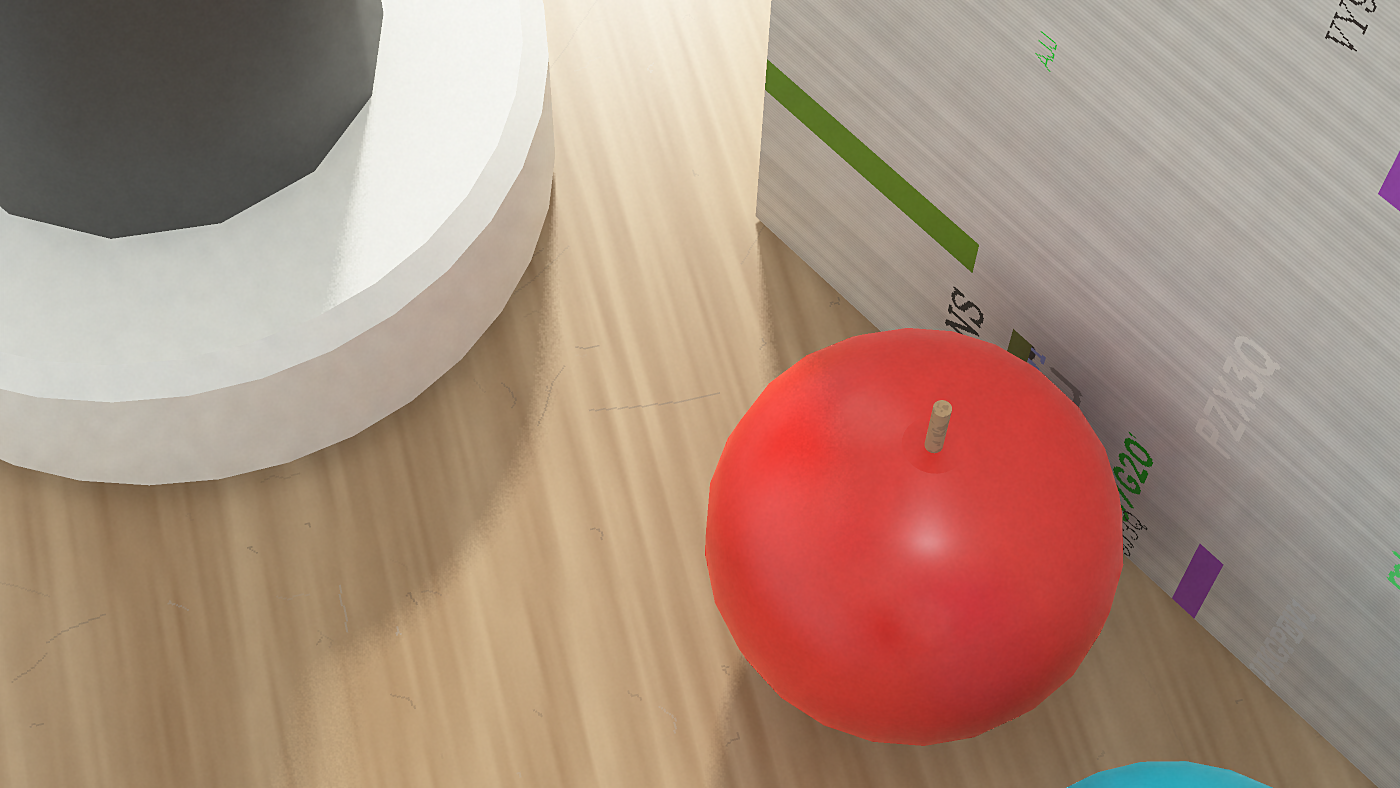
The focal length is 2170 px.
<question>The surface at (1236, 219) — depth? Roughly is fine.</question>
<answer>27 cm</answer>
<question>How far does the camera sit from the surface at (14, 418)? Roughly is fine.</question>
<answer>33 cm</answer>
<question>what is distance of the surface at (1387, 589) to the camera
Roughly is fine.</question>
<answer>29 cm</answer>
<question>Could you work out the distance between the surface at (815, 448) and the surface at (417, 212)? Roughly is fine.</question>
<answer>8 cm</answer>
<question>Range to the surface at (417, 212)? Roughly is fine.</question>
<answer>33 cm</answer>
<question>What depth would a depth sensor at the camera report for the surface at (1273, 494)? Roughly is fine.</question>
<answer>30 cm</answer>
